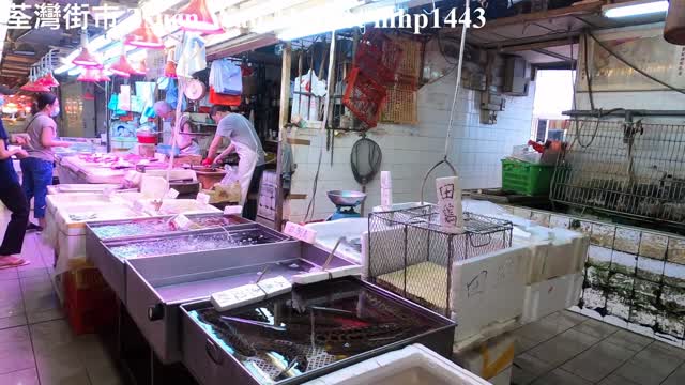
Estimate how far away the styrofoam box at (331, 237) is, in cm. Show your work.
Edge pixels: (305, 225), (367, 225)
Real size ≈ 37.3 cm
Apparent size = 367 - 305 = 62 px
Focal length ≈ 440 px
Depth = focal length × real size / apparent size = 440 × 37.3 / 62 = 264.7 cm
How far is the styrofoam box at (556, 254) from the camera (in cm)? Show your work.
Edge pixels: (514, 241), (589, 241)
Real size ≈ 38.4 cm
Apparent size = 589 - 514 = 75 px
Depth = focal length × real size / apparent size = 440 × 38.4 / 75 = 225.3 cm
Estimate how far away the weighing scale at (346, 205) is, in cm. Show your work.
Edge pixels: (327, 195), (366, 196)
Real size ≈ 34.4 cm
Apparent size = √((366 - 327)² + (196 - 195)²) = 39 px
Depth = focal length × real size / apparent size = 440 × 34.4 / 39 = 388.1 cm
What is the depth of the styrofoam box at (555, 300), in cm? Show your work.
Edge pixels: (521, 321), (581, 273)
Real size ≈ 39.2 cm
Apparent size = √((581 - 521)² + (321 - 273)²) = 77 px
Depth = focal length × real size / apparent size = 440 × 39.2 / 77 = 224.0 cm
